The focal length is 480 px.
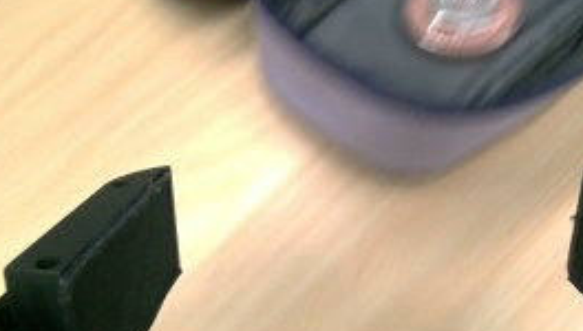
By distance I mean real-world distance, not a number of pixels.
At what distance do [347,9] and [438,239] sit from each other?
0.115 metres

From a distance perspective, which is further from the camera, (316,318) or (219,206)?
(219,206)

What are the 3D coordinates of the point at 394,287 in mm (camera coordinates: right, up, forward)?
(36, -43, 166)

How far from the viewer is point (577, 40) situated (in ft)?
0.625

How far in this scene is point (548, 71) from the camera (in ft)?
0.621

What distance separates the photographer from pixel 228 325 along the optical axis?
16.7 centimetres

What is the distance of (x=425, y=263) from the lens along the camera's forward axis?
16.8 cm

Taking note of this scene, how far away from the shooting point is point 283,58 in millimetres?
209

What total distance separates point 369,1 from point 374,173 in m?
0.087

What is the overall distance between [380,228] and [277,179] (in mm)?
45

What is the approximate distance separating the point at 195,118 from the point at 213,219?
49 mm

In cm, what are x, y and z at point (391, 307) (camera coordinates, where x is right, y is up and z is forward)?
(3.5, -4.9, 16.3)

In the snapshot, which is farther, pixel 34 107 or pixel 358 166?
pixel 34 107

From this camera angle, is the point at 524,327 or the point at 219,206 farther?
the point at 219,206

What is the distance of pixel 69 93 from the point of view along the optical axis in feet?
0.747

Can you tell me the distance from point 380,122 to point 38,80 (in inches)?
6.38

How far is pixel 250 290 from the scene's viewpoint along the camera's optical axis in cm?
17.2

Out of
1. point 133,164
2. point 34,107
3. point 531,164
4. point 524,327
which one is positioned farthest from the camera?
point 34,107

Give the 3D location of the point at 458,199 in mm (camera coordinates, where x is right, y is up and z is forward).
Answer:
(64, -13, 178)

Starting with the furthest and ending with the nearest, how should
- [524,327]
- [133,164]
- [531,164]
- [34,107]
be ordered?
[34,107], [133,164], [531,164], [524,327]

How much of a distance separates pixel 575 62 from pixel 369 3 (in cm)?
9.3

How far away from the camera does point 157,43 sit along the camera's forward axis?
0.777ft

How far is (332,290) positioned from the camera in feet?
0.553
